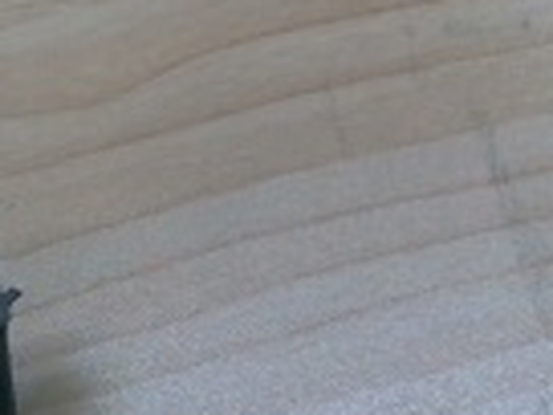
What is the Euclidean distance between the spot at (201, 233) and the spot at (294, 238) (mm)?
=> Around 13 millimeters, point to point.
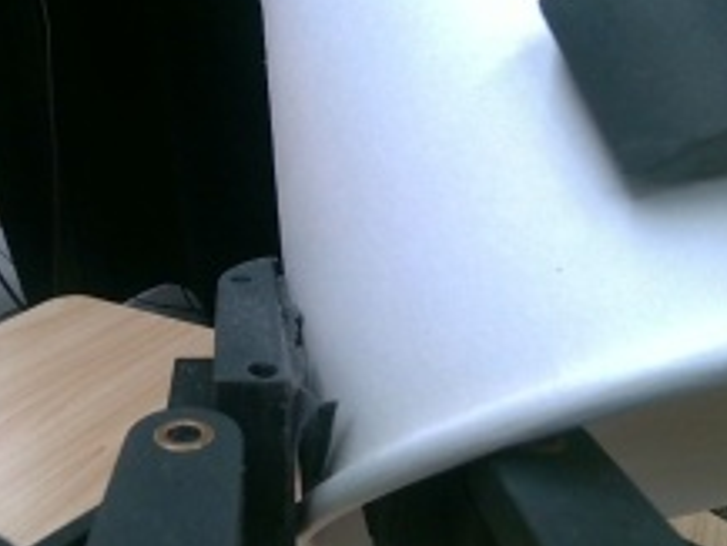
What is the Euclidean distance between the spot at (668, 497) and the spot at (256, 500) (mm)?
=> Around 127 millimeters, point to point.
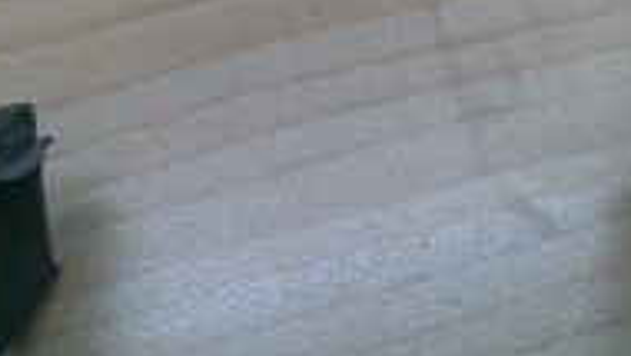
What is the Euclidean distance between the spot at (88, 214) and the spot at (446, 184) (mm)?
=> Around 55 millimeters, point to point.
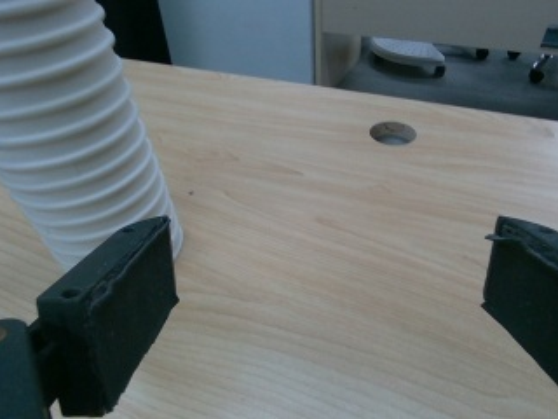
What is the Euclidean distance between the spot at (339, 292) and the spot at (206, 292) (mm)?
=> Around 93 millimeters, point to point.
